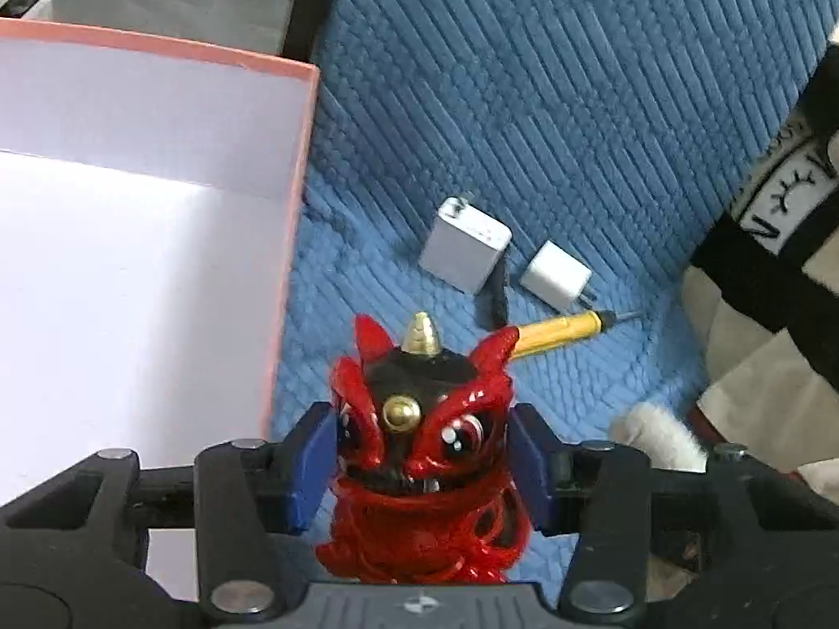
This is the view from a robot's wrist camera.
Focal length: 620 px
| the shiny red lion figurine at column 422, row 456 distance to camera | 13.4 cm |
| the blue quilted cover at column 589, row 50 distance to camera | 38.9 cm |
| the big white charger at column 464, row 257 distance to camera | 43.5 cm |
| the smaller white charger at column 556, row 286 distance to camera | 45.7 cm |
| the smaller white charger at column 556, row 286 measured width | 4.6 cm |
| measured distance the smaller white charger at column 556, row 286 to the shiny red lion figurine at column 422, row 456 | 33.9 cm |
